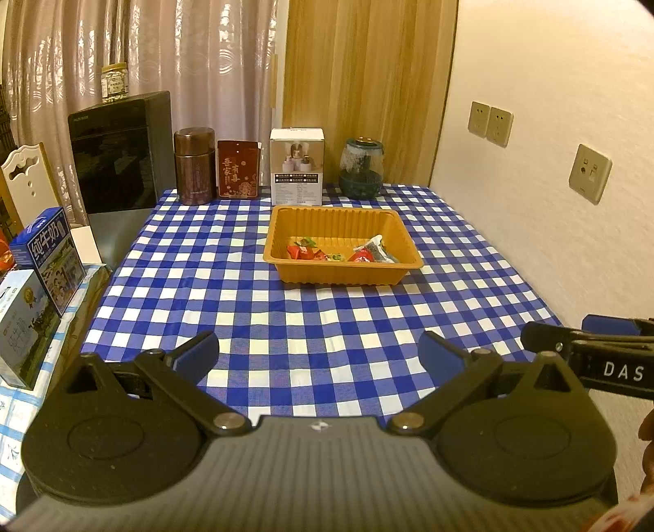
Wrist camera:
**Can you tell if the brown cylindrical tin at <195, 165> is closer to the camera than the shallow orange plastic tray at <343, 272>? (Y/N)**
N

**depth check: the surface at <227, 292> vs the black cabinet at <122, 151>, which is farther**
black cabinet at <122, 151>

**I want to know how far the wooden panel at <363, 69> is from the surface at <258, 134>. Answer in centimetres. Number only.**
96.5

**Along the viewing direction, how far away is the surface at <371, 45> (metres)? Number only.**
0.690

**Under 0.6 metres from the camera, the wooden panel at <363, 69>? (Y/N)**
N

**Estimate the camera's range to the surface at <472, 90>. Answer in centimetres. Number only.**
68.7

